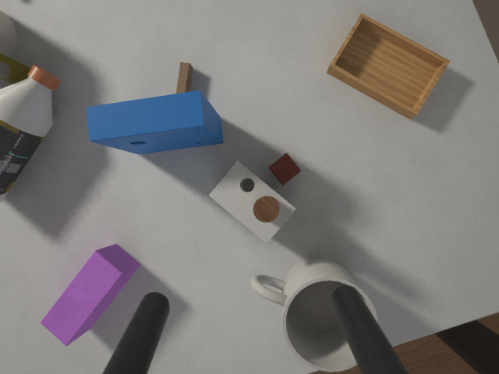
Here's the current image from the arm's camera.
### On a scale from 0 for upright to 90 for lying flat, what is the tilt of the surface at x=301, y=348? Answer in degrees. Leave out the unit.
0

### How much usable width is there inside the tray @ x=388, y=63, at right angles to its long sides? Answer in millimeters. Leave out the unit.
58

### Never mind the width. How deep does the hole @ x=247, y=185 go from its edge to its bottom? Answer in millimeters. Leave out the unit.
21

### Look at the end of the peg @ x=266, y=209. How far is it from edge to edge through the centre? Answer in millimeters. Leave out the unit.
23

